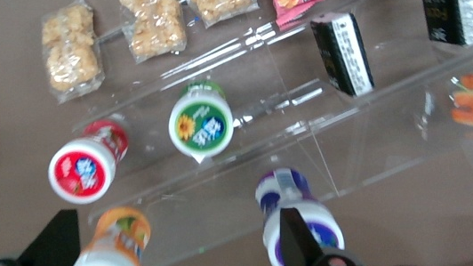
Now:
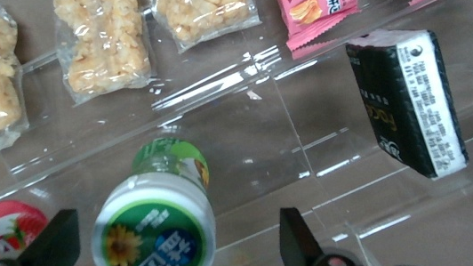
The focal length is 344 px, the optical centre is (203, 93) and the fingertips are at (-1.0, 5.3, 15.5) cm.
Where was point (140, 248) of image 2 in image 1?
[194, 127]
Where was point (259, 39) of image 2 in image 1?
[258, 19]
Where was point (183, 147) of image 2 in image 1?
[212, 83]
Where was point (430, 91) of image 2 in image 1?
[351, 47]
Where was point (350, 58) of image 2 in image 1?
[312, 30]
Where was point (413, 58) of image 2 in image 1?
[341, 28]
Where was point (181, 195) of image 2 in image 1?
[215, 99]
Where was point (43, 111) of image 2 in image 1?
[108, 70]
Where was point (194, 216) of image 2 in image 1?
[222, 110]
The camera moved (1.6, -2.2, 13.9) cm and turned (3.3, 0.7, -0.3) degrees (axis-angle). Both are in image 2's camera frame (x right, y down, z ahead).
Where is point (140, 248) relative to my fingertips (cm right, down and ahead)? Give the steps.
Match in image 1: (194, 127)
Lens distortion: small
Corrected for the turn = (194, 127) rotated by (-3.3, -0.7, 0.3) degrees = (189, 147)
Disparity in y = 147 - 248 = -101 px
Pixels from centre = 147 - 93 = 54 px
Depth = (focal length * move down - pixels from centre * move ahead) / disparity = (344 * (-2.2) - 54 * 13.9) / (-101) = (-756.8 - 750.6) / (-101) = -1507.4 / (-101) = 14.9 cm
Right of the camera = (x - centre x) * depth / focal length = (140 - 203) * 14.9 / 344 = -2.7 cm
Down from the camera = (y - centre y) * depth / focal length = (248 - 93) * 14.9 / 344 = 6.7 cm
Offset = (right, down, depth) - fingertips = (-2.7, 6.7, 14.9) - (-1.0, 5.3, 15.5) = (-1.7, 1.4, -0.6) cm
Would closing now pinch that exact spot? maybe
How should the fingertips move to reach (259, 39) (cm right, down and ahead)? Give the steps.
Match in image 1: (258, 19)
Lens distortion: small
Corrected for the turn = (258, 19) rotated by (-3.3, -0.7, 0.3) degrees = (253, 40)
Disparity in x = 253 - 259 = -6 px, too small to triangulate
Estimated depth ~ 29.9 cm
Right of the camera = (x - centre x) * depth / focal length = (259 - 203) * 29.9 / 344 = 4.9 cm
Down from the camera = (y - centre y) * depth / focal length = (39 - 93) * 29.9 / 344 = -4.7 cm
Offset = (right, down, depth) - fingertips = (4.9, -4.7, 29.9) - (-1.0, 5.3, 15.5) = (5.9, -10.0, 14.4) cm
Would closing now pinch that exact spot? no
